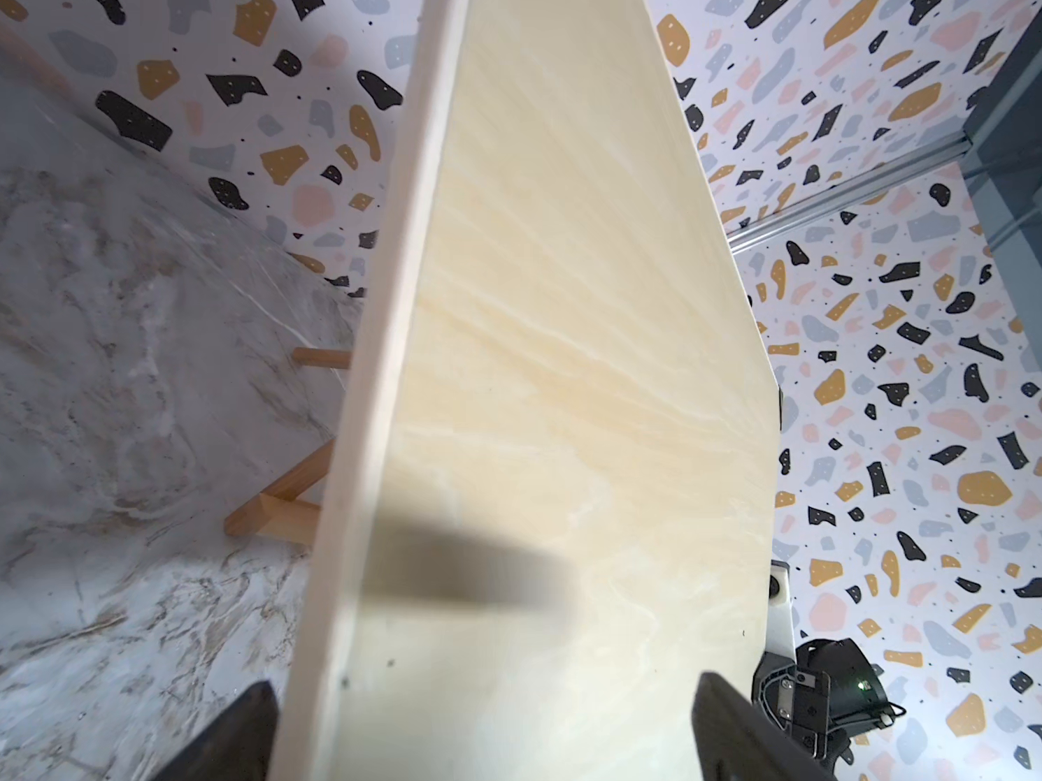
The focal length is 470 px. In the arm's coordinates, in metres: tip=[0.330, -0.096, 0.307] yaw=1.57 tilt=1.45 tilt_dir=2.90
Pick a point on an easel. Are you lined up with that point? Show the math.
Easel: at (276, 517)
Going straight down, the gripper lands at: (490, 699)
Offset right in the image ≈ 0.095 m, ignoring height (the point only appears left of the landing spot because of the viewpoint)
Offset up in the image ≈ 0.197 m
Image right, in the arm's axes = (cos(yaw), sin(yaw)) = (cos(1.57), sin(1.57)) = (0.001, 1.000)
Image up, in the arm's axes = (-sin(yaw), cos(yaw)) = (-1.000, 0.001)
Move = offset right * image right + offset up * image up = 0.095 * (0.001, 1.000) + 0.197 * (-1.000, 0.001) = (-0.197, 0.095) m
Goal = tip + move = (0.330, -0.096) + (-0.197, 0.095) = (0.133, -0.001) m
Length of the move = sqrt((-0.197)^2 + 0.095^2) = 0.219 m
Lined up (within 0.02 m)? 0.219 >= 0.02, so no
